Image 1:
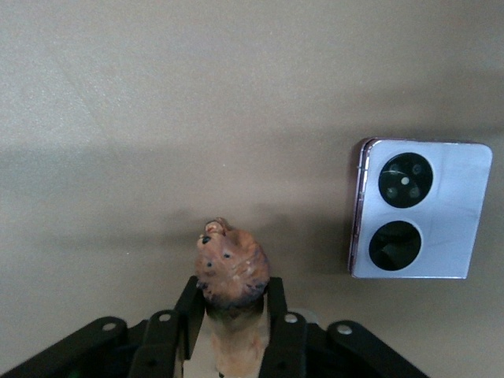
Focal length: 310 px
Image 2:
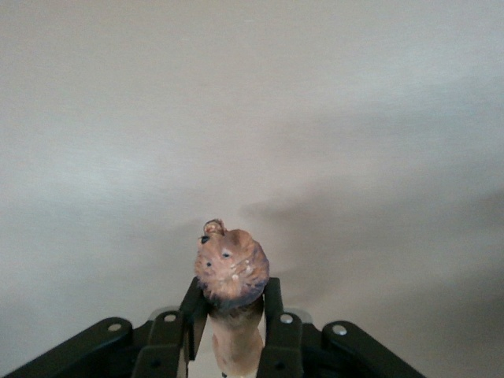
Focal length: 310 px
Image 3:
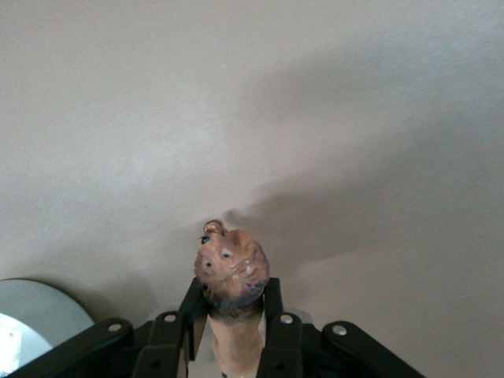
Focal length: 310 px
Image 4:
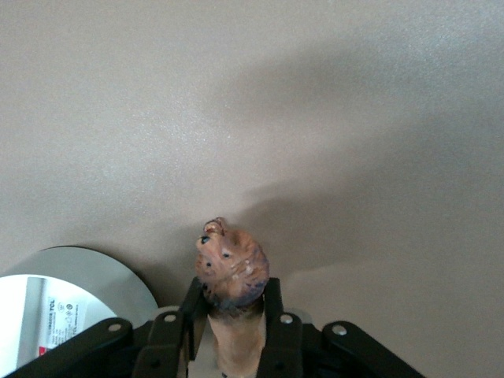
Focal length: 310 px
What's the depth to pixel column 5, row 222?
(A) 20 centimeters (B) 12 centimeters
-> (A) 20 centimeters
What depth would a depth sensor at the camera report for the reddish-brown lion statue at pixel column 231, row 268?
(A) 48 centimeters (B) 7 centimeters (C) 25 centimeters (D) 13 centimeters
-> (D) 13 centimeters
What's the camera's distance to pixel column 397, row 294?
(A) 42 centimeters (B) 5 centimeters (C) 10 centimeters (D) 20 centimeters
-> (D) 20 centimeters
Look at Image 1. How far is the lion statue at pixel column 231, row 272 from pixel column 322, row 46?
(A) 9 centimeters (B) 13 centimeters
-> (B) 13 centimeters
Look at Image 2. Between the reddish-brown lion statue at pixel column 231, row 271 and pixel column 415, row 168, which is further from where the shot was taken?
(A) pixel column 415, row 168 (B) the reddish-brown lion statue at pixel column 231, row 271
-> (A) pixel column 415, row 168
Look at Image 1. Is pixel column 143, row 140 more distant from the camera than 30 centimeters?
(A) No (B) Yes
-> (A) No
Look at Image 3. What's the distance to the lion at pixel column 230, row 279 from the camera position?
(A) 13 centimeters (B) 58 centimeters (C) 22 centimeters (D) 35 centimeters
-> (A) 13 centimeters
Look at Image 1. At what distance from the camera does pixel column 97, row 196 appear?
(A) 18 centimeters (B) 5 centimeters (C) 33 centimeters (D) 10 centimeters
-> (A) 18 centimeters
